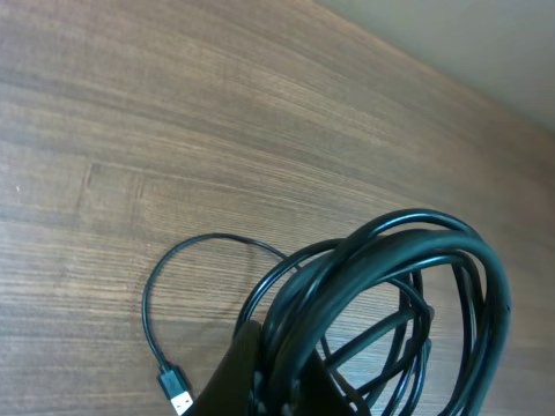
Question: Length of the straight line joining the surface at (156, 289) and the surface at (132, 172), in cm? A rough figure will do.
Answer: 9 centimeters

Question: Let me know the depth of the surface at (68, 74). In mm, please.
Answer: 276 millimeters

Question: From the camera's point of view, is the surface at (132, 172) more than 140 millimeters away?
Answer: yes

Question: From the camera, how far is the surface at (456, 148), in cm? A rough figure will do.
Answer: 51 centimeters

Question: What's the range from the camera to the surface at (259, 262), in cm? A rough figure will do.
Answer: 30 centimeters

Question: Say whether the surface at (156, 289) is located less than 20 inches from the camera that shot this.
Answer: yes

